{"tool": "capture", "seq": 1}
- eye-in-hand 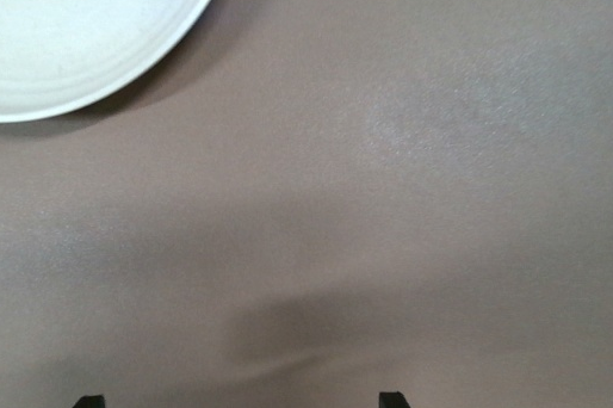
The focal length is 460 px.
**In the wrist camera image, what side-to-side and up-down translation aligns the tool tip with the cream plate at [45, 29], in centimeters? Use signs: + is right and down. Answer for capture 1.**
[-8.3, -14.0]

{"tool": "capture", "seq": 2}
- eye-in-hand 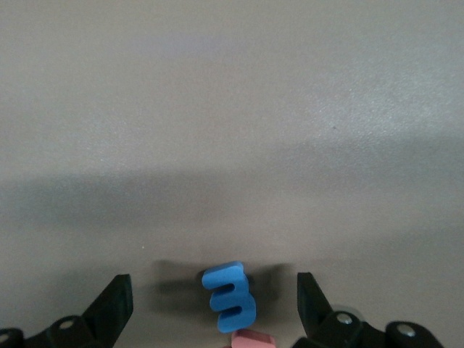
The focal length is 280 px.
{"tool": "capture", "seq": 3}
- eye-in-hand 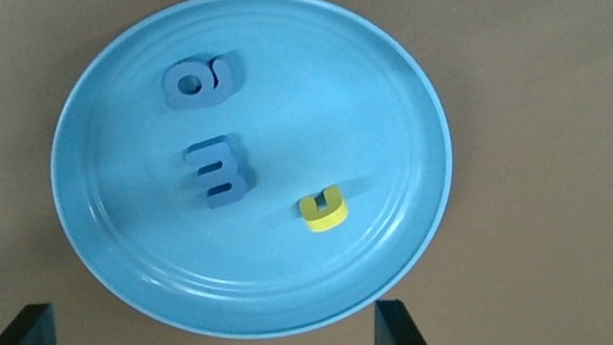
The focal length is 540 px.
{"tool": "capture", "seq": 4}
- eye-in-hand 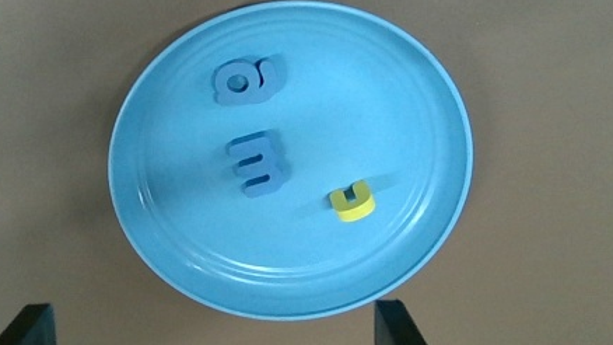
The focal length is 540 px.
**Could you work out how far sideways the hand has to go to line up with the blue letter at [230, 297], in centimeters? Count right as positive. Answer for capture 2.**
0.9

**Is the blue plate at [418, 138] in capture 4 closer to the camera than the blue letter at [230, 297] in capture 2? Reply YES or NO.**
NO

